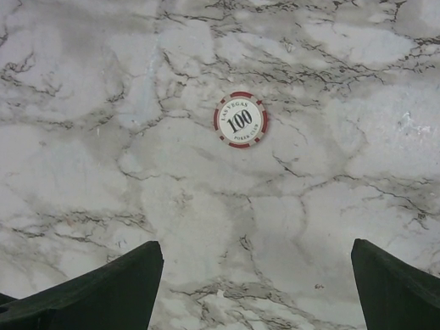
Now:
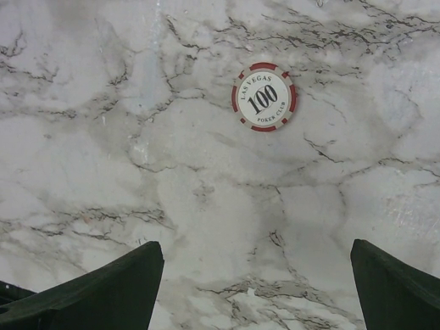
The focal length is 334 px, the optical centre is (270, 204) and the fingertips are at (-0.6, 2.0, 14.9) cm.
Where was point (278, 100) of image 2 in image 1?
[252, 122]
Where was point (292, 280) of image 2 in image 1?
[258, 282]
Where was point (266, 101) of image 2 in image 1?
[242, 122]
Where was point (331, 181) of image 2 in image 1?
[294, 192]
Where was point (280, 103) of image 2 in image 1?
[254, 125]
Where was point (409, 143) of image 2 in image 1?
[358, 163]
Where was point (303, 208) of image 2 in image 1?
[270, 215]
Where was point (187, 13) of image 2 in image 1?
[181, 48]
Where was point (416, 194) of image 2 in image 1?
[364, 206]
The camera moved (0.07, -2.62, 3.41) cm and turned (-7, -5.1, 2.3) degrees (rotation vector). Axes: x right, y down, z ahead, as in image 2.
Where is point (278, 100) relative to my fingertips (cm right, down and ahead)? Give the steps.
Match in image 1: (252, 122)
Lens distortion: small
With the camera's turn undone = (252, 122) rotated by (7, 5.1, -2.3) degrees = (277, 78)
Parallax in y = 78 - 100 = -22 px
Pixels from centre = 78 - 204 = -126 px
Depth = (focal length * move down - pixels from centre * move ahead) / parallax = (334 * (-2.62) - (-126) * 3.41) / (-22) = (-875.08 - (-429.66)) / (-22) = -445.42 / (-22) = 20.2 cm
Right of the camera = (x - centre x) * depth / focal length = (278 - 270) * 20.2 / 334 = 0.5 cm
Down from the camera = (y - centre y) * depth / focal length = (100 - 204) * 20.2 / 334 = -6.3 cm
From the fingertips = (right, down, depth) - fingertips = (0.5, -6.3, 20.2) - (-0.6, 2.0, 14.9) = (1.1, -8.3, 5.3) cm
Between the fingers? no
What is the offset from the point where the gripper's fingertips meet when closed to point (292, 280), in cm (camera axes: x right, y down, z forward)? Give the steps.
Match in image 1: (258, 282)
Lens distortion: small
With the camera's turn undone = (258, 282) rotated by (7, 5.1, -2.3) degrees = (290, 240)
Parallax in y = 240 - 280 = -40 px
Pixels from centre = 240 - 204 = 36 px
Depth = (focal length * move down - pixels from centre * move ahead) / parallax = (334 * (-2.62) - 36 * 3.41) / (-40) = (-875.08 - 122.76) / (-40) = -997.84 / (-40) = 24.9 cm
Right of the camera = (x - centre x) * depth / focal length = (292 - 270) * 24.9 / 334 = 1.6 cm
Down from the camera = (y - centre y) * depth / focal length = (280 - 204) * 24.9 / 334 = 5.7 cm
From the fingertips = (right, down, depth) - fingertips = (1.6, 5.7, 24.9) - (-0.6, 2.0, 14.9) = (2.2, 3.7, 10.0) cm
Between the fingers? no
